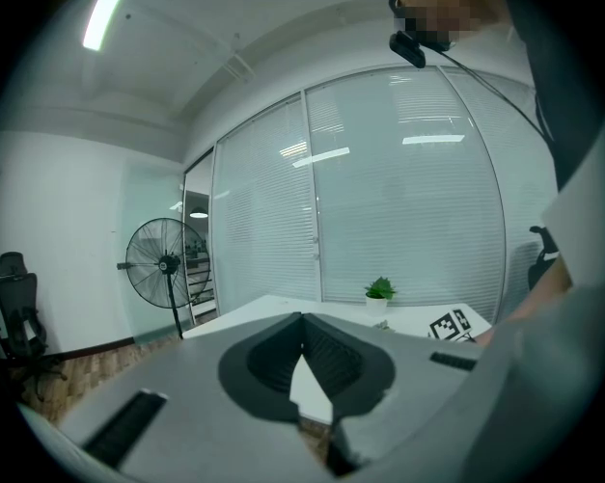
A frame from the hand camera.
From the lens, point (369, 181) is about 70.5 cm away.
The distance from the camera to point (195, 138) comes out to 157.3 cm.
Between point (339, 282) and point (231, 227), the one that comes first in depth is point (339, 282).
distance from point (195, 138) to point (339, 282) is roughly 259.9 cm
Out of point (373, 262) and point (192, 173), closest to the camera is point (373, 262).
